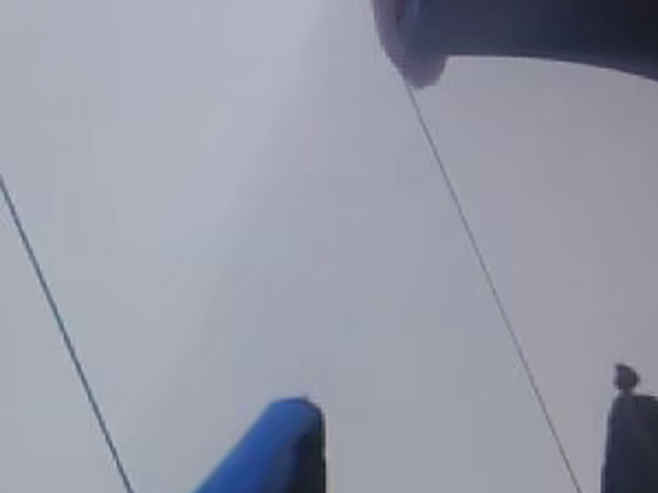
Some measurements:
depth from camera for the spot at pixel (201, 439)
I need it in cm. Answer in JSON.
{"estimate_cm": 96.4}
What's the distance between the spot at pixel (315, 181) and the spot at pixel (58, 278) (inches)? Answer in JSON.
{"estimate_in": 9.7}
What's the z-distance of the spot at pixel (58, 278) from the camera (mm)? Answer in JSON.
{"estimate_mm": 943}
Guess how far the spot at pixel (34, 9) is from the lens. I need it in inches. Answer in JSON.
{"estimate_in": 38.6}
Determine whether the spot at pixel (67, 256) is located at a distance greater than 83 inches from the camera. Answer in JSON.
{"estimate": false}
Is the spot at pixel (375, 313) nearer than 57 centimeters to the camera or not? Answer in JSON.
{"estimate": false}
